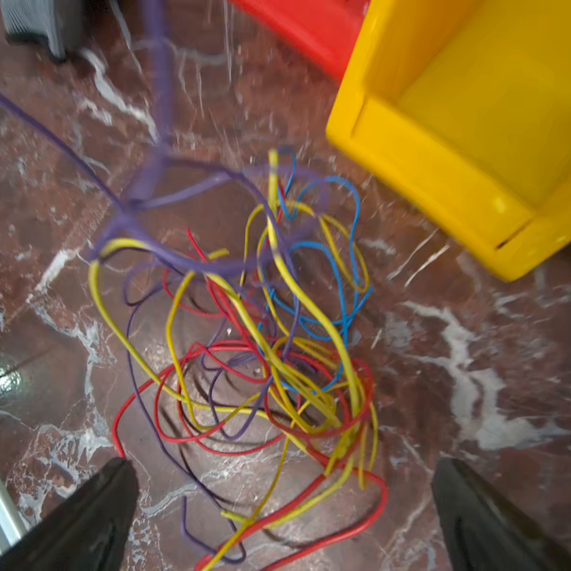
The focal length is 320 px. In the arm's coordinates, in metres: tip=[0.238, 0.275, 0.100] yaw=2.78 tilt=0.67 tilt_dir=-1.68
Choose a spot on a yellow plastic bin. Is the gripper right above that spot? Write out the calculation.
Yellow plastic bin: at (517, 110)
Where the gripper would land: (317, 414)
Gap right in the picture ≈ 0.119 m
Gap up in the picture ≈ 0.163 m
Picture right, in the arm's axes = (cos(yaw), sin(yaw)) = (cos(2.78), sin(2.78)) = (-0.935, 0.354)
Picture up, in the arm's axes = (-sin(yaw), cos(yaw)) = (-0.354, -0.935)
Move = gap right × picture right + gap up × picture up = 0.119 × (-0.935, 0.354) + 0.163 × (-0.354, -0.935) = (-0.169, -0.110) m
Goal = tip + move = (0.238, 0.275) + (-0.169, -0.110) = (0.069, 0.165) m
Distance to move = √((-0.169)² + (-0.110)²) = 0.202 m
Lined up (within 0.02 m)? 0.202 ≥ 0.02, so no
